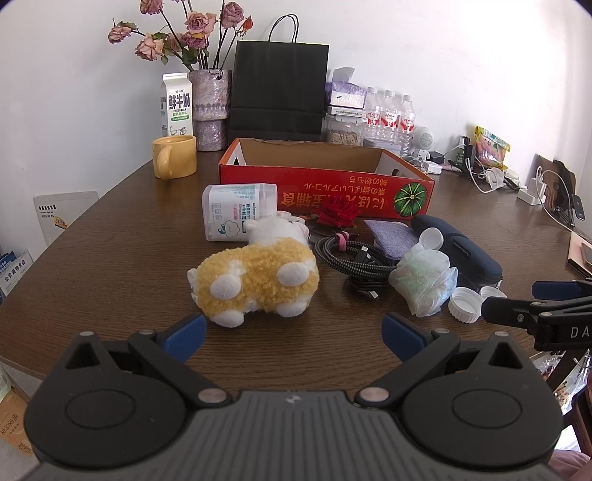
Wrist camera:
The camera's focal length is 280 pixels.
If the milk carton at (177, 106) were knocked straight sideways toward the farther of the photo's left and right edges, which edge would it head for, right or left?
Right.
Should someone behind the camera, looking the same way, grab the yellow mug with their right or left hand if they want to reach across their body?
Right.
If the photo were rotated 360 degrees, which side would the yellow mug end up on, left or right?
Left.
